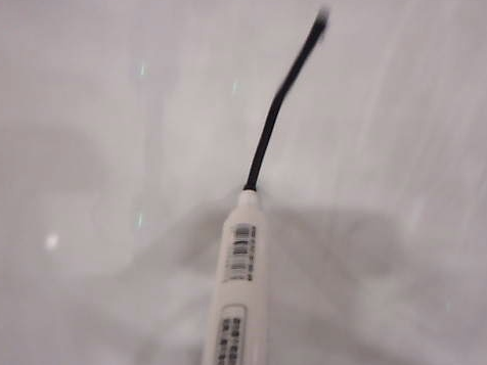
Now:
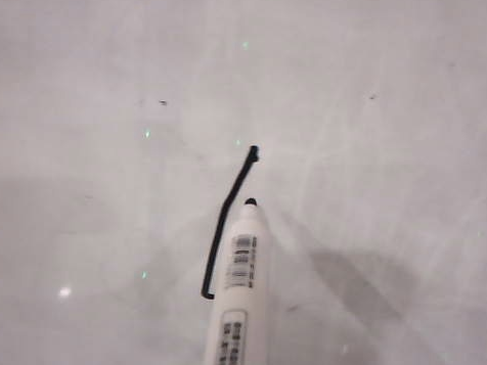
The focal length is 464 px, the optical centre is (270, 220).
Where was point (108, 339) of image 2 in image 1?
[106, 253]
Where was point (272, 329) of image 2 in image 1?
[313, 238]
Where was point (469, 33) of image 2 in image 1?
out of view
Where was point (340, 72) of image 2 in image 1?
out of view
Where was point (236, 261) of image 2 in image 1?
moved
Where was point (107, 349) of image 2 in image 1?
[105, 265]
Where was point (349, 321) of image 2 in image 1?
[413, 226]
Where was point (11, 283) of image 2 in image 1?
out of view
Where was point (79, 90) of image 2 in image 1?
out of view
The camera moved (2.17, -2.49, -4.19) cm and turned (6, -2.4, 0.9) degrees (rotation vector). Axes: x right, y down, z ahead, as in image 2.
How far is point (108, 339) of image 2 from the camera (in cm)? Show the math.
In image 1: (106, 253)
Lens distortion: small
With the camera's turn undone = (106, 253) rotated by (-6, 2.4, -0.9) degrees = (126, 304)
Shift in y = 304 - 339 = -35 px
Pixels from centre = 304 - 220 = 84 px
Depth = (focal length · move down - pixels from centre · move ahead) / shift = (464 · (-2.49) - 84 · (-4.19)) / (-35) = (-1155.36 - (-351.96)) / (-35) = -803.4 / (-35) = 23.0 cm
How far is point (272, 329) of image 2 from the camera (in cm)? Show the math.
In image 1: (313, 238)
Lens distortion: small
With the camera's turn undone = (313, 238) rotated by (-6, 2.4, -0.9) degrees = (334, 286)
Shift in x = 334 - 272 = 62 px
Pixels from centre = 334 - 270 = 64 px
Depth = (focal length · move right - pixels from centre · move ahead) / shift = (464 · 2.17 - 64 · (-4.19)) / 62 = (1006.88 - (-268.16)) / 62 = 1275.04 / 62 = 20.6 cm
